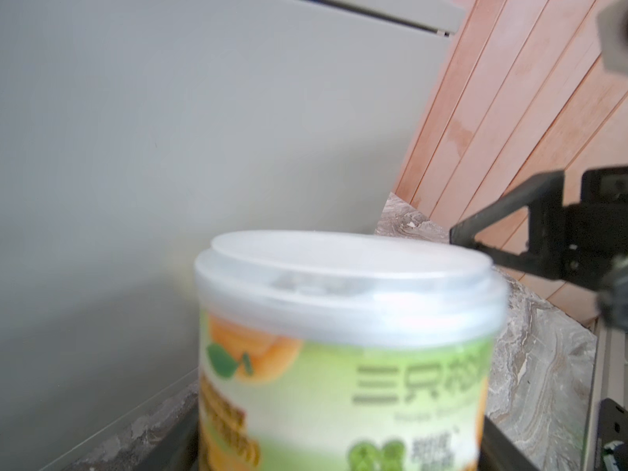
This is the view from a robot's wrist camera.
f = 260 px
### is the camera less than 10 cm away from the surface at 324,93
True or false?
False

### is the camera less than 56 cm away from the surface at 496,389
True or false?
True

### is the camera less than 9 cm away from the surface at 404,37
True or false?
False

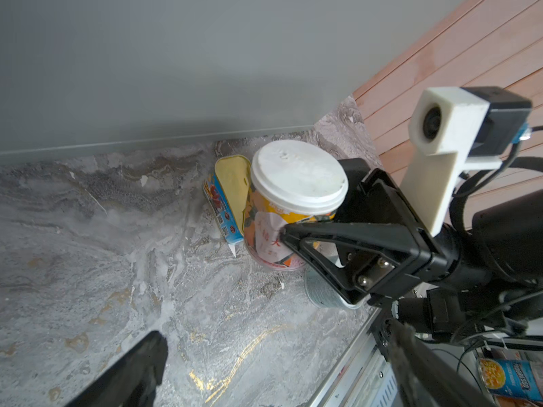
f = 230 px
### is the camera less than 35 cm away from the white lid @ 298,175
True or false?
True

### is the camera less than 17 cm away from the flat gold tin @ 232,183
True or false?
False

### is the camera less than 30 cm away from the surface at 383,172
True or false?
True

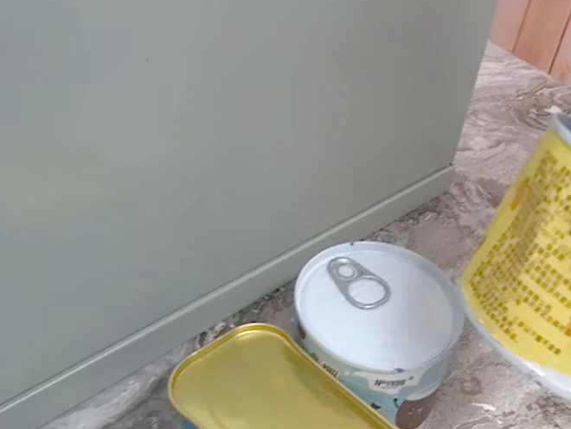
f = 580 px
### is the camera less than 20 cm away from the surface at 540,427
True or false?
False

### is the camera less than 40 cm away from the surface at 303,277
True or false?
True

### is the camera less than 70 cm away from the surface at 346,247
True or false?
True

